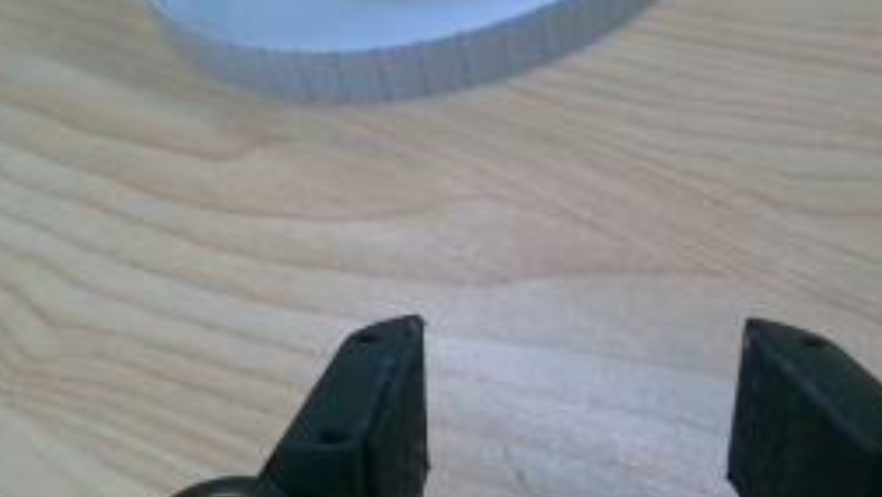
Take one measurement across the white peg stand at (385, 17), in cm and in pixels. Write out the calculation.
Real span ≈ 12.1 cm
Endpoints: (162, 17), (628, 17)
Apparent span = 628 - 162 = 466 px
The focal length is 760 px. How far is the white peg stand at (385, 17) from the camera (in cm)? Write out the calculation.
Depth = focal length * real span / apparent span = 760 * 12.1 / 466 = 19.7 cm
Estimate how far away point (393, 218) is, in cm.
16.6
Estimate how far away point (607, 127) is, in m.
0.173
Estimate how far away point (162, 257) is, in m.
0.168
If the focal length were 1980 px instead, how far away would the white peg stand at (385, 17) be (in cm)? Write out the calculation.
Depth = focal length * real span / apparent span = 1980 * 12.1 / 466 = 51.4 cm
